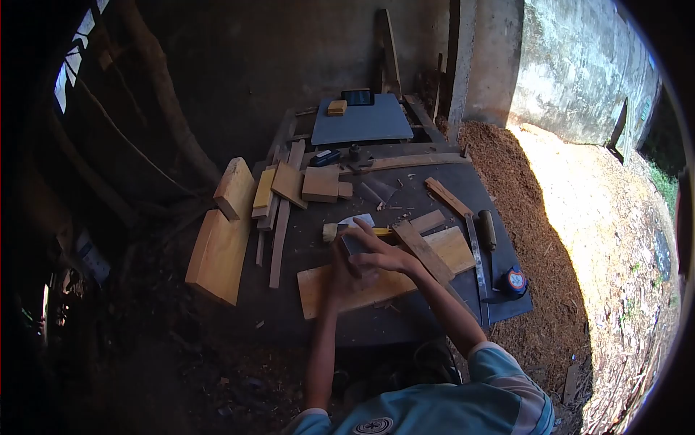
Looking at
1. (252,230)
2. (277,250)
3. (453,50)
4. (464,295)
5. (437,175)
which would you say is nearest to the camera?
(464,295)

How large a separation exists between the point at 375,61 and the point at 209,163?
4.007ft

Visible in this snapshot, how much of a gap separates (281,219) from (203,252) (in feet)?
0.760

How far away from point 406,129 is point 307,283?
690mm

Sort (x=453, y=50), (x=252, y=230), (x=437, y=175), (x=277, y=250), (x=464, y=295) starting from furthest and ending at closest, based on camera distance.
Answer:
(x=453, y=50)
(x=437, y=175)
(x=252, y=230)
(x=277, y=250)
(x=464, y=295)

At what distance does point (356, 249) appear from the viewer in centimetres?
40.0

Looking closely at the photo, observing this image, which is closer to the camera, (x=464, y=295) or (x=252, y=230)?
(x=464, y=295)

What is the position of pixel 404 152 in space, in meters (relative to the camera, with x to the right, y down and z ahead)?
(0.184, -0.252, 0.736)

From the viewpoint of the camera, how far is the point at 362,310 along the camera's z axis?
444 millimetres

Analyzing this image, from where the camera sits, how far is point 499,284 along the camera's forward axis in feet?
1.407

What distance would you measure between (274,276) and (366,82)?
1.224 m

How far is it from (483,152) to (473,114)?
32.9 cm

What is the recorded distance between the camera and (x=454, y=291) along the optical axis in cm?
40.8

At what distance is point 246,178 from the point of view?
58.0cm

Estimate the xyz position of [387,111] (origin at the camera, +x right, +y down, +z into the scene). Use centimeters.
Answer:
(16.1, -51.3, 91.4)

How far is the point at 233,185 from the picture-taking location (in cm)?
51.4

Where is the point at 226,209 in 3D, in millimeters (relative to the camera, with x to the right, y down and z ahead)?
(-327, -41, 513)

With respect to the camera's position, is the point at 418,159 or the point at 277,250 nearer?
the point at 277,250

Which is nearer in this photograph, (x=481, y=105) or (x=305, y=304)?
(x=305, y=304)

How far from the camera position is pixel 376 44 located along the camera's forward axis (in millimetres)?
978

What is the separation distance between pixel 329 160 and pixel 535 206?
1.570 metres

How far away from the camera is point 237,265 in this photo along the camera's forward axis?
1.699 ft

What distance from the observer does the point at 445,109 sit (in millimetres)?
1190
